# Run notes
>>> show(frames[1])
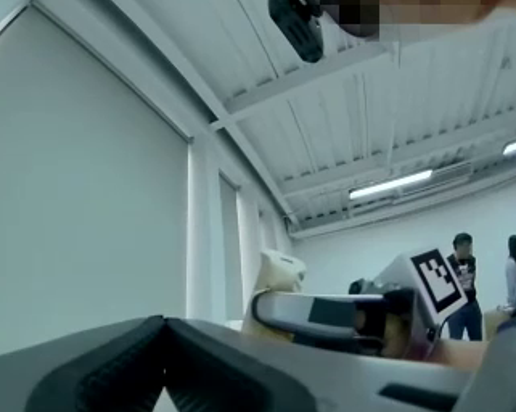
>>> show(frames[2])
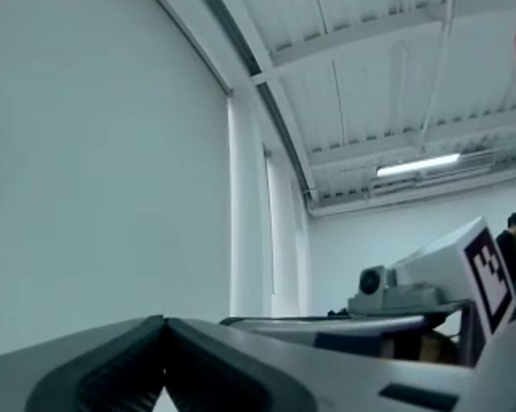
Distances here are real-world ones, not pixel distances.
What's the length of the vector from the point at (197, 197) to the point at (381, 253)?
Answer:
3.76 m
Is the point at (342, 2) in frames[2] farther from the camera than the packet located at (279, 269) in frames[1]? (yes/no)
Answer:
yes
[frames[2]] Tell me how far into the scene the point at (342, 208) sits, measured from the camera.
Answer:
4.17 m
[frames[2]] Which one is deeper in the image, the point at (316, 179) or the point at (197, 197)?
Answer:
the point at (316, 179)
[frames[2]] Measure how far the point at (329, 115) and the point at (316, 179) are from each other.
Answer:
1.32 m
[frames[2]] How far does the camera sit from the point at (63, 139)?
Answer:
0.43 m
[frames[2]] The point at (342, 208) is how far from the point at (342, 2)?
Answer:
3.12 m
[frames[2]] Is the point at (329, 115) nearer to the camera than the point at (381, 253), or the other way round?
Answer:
the point at (329, 115)
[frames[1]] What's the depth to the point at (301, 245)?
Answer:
4.44 m
